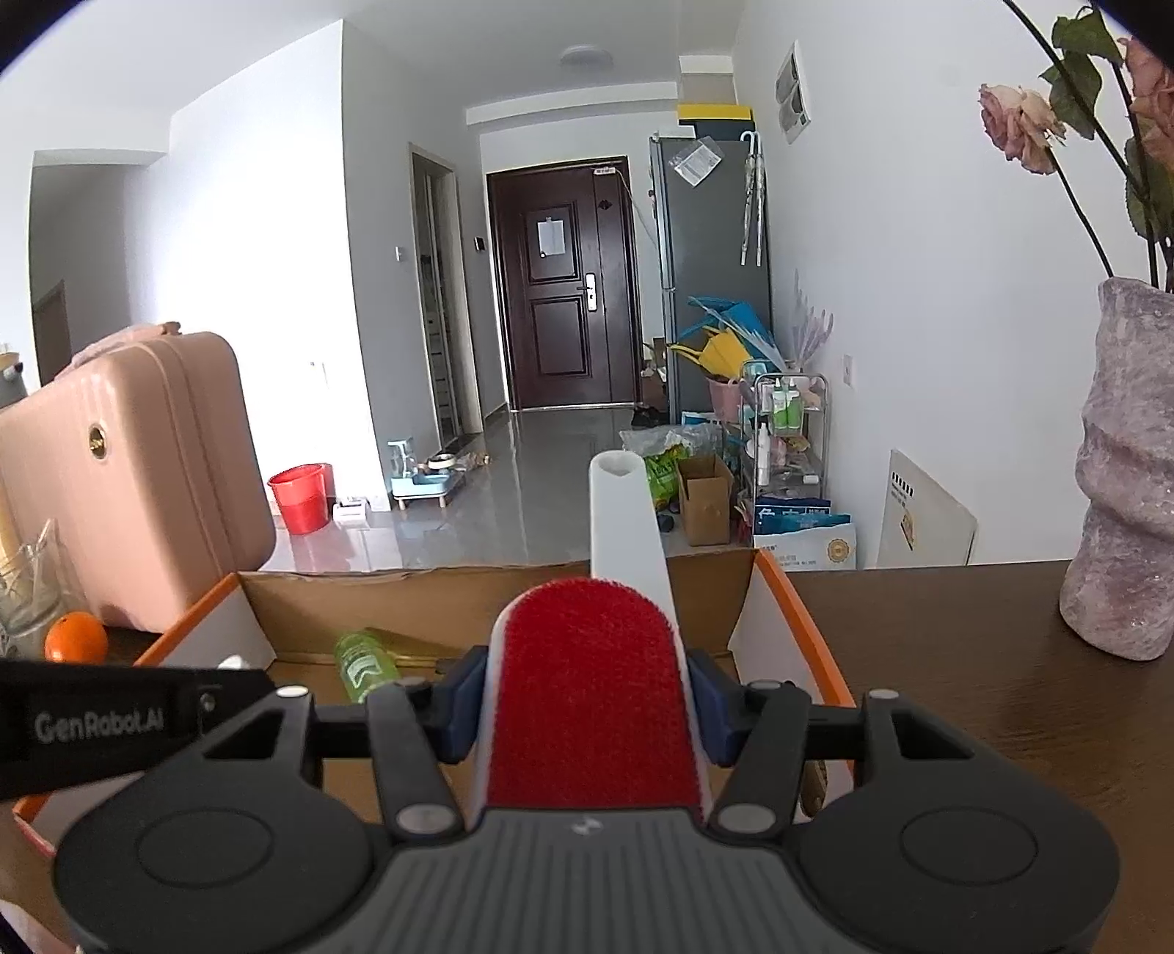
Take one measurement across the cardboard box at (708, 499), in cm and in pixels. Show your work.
Real size ≈ 19.1 cm
Edges: (680, 502), (730, 498)
Size in pixels = √((730 − 680)² + (502 − 498)²) = 50 px
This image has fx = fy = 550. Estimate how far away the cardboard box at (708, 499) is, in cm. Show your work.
Distance = focal length × real size ÷ size in pixels = 550 × 19.1 ÷ 50 = 210.1 cm
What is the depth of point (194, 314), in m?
2.383
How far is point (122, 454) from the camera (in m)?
0.275
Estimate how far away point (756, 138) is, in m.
2.140
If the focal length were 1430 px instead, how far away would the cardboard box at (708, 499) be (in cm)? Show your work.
Distance = focal length × real size ÷ size in pixels = 1430 × 19.1 ÷ 50 = 546.3 cm
